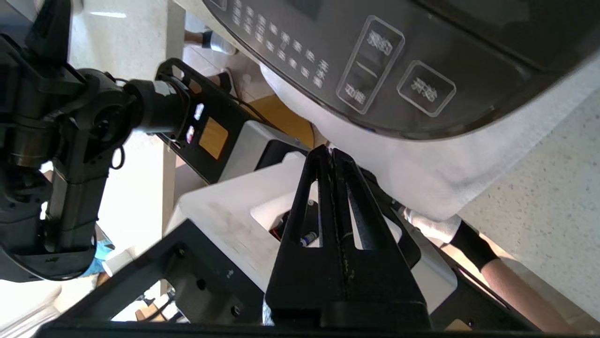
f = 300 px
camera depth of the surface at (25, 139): 383 mm
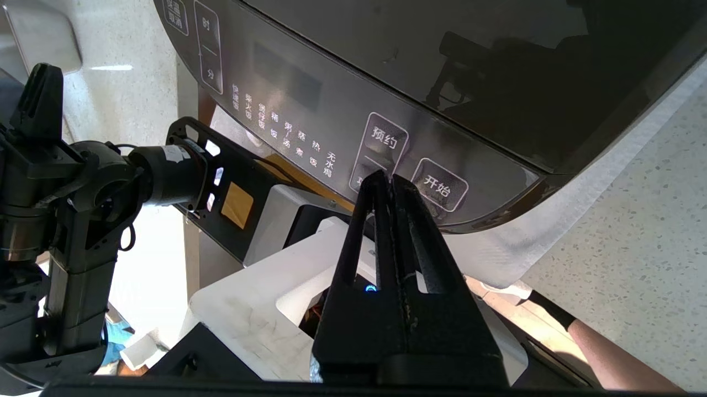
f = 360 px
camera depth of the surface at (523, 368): 369 mm
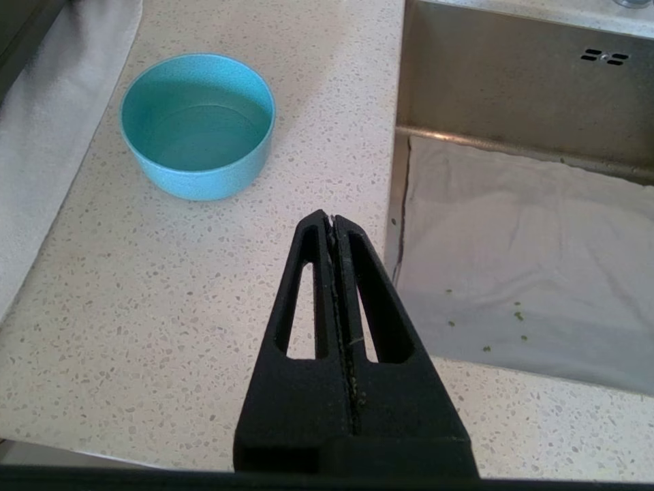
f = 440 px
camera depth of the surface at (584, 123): 607 mm
